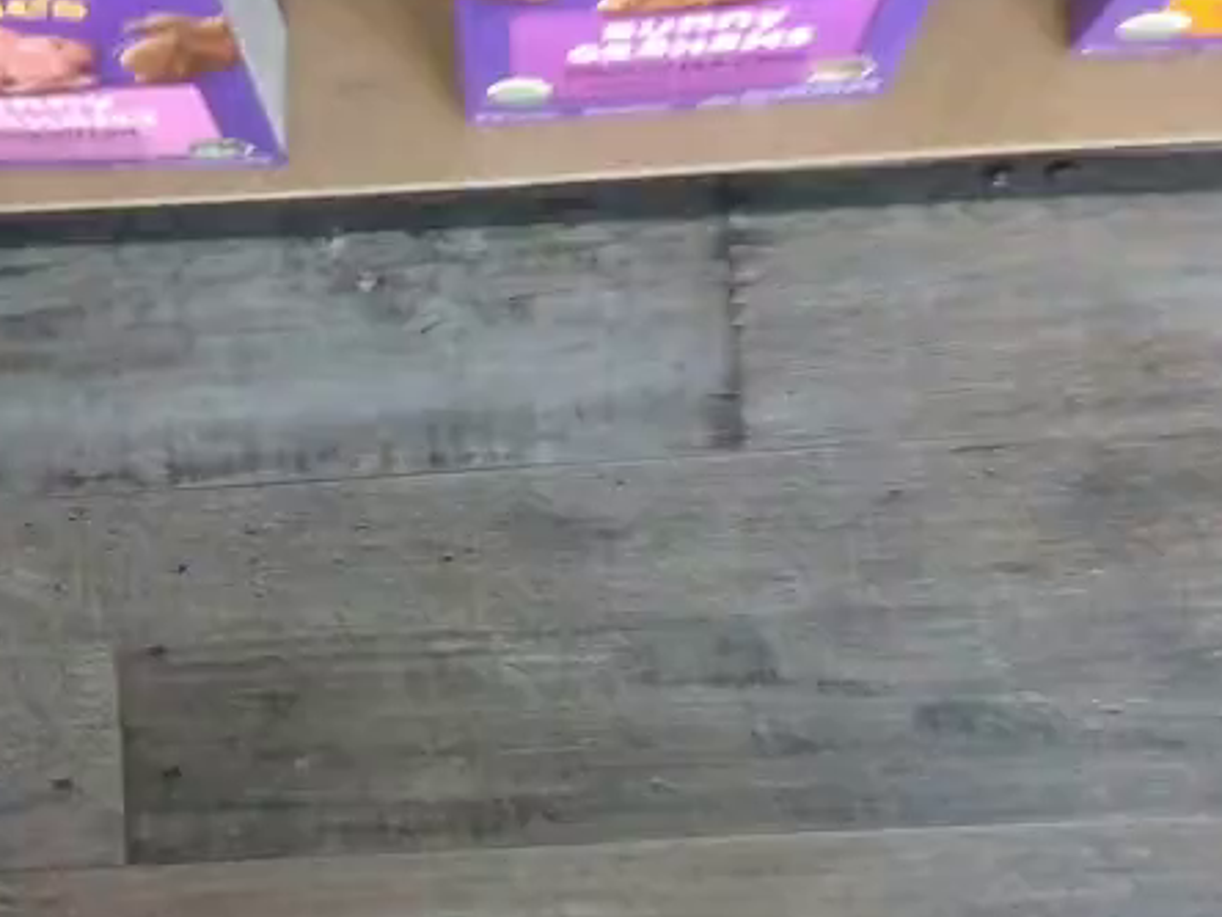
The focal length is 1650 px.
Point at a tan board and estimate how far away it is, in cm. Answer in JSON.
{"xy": [992, 81], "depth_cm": 55.2}
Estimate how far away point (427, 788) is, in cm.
61.8
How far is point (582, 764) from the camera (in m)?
0.614
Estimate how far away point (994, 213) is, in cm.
61.7
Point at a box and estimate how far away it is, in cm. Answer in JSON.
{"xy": [551, 50], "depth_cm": 50.1}
